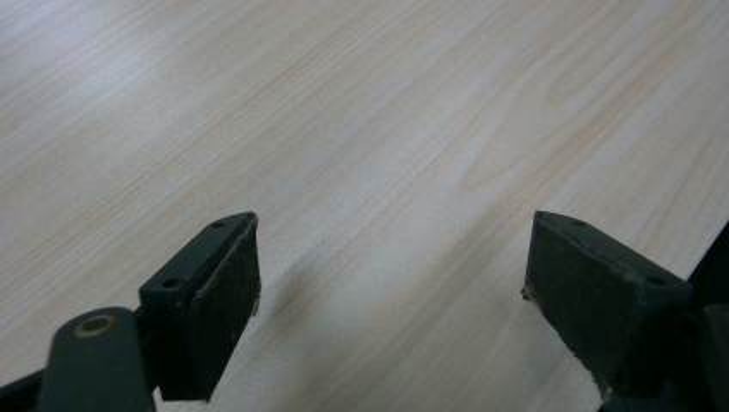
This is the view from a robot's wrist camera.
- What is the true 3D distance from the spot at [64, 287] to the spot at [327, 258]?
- 8.6 cm.
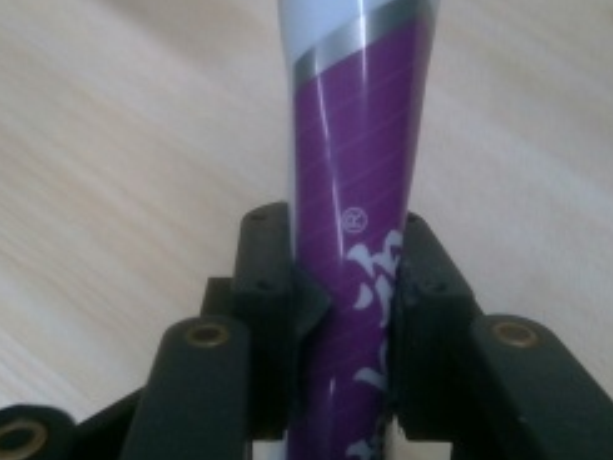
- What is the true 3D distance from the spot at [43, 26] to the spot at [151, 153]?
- 6.9 cm.
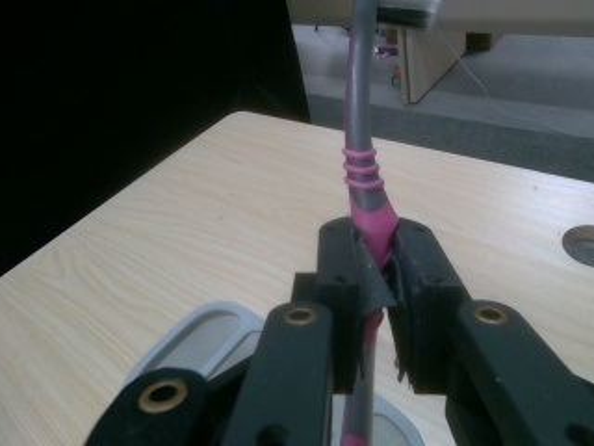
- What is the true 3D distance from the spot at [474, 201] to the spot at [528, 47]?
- 195.9 cm.
